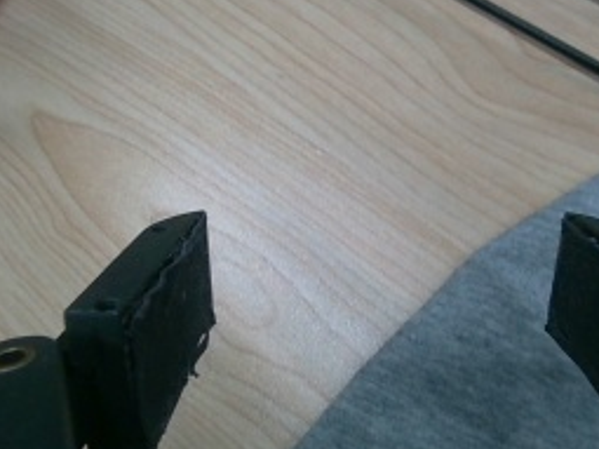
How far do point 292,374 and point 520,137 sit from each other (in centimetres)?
9.4

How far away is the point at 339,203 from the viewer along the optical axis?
0.141 metres

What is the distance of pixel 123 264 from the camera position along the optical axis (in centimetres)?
7.6

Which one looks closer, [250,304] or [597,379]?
[597,379]

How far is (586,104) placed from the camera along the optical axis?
149mm

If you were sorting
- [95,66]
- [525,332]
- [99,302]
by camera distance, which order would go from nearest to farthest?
[99,302]
[525,332]
[95,66]

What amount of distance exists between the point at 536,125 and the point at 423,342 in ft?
0.258

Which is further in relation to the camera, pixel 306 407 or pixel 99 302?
pixel 306 407

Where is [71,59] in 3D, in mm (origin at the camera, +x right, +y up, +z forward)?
(-75, 55, 173)

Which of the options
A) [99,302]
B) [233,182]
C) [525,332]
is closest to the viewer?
[99,302]

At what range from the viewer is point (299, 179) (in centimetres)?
14.5

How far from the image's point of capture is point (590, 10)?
167 millimetres

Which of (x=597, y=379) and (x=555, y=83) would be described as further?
(x=555, y=83)

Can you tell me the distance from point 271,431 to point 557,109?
0.402ft

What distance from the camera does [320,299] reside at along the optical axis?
0.422 feet

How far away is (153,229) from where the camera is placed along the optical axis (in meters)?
0.088

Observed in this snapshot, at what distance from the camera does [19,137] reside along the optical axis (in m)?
0.159

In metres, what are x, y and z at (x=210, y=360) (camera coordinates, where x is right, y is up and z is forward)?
(-0.021, -0.032, 0.124)

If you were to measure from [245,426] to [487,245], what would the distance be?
0.231 ft

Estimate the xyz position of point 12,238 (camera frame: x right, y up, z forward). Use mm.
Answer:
(-77, -4, 143)

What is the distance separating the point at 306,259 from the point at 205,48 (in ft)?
0.277

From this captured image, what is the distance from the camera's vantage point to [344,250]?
0.440 feet

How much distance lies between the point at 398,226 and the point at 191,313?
0.068 meters
